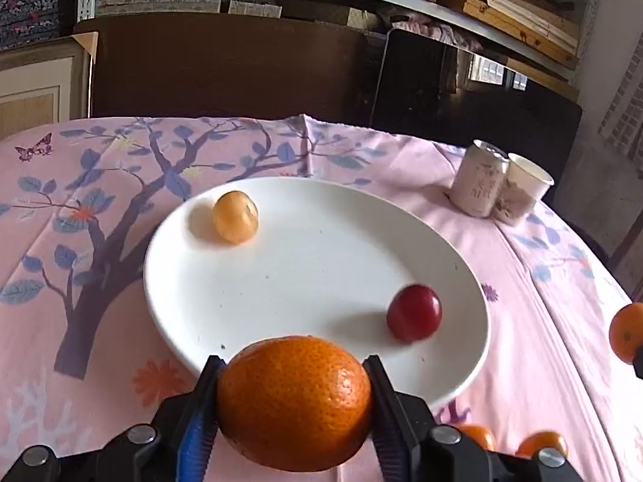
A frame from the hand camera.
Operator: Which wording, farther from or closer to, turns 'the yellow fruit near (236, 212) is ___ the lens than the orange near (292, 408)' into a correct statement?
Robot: farther from
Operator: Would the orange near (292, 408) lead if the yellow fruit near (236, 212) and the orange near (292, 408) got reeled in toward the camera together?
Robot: yes
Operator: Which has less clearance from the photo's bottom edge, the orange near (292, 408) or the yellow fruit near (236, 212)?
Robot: the orange
